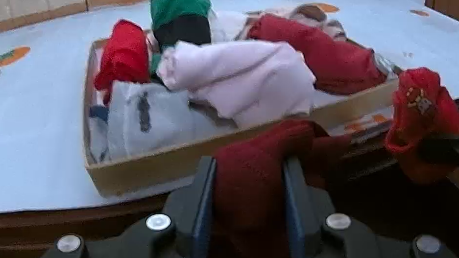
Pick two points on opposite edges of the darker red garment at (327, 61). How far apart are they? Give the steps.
True size ≈ 14.8 cm
Endpoints: (249, 30), (380, 83)
Size in pixels = √((380 - 249)² + (83 - 30)²) = 141 px
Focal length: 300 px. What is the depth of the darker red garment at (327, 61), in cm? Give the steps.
Distance from the camera = focal length × true size / size in pixels = 300 × 14.8 / 141 = 31.5 cm
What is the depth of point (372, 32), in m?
0.491
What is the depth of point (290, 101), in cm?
23.3
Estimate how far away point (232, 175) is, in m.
0.112
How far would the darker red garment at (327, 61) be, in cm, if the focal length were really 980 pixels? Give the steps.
Distance from the camera = focal length × true size / size in pixels = 980 × 14.8 / 141 = 102.9 cm
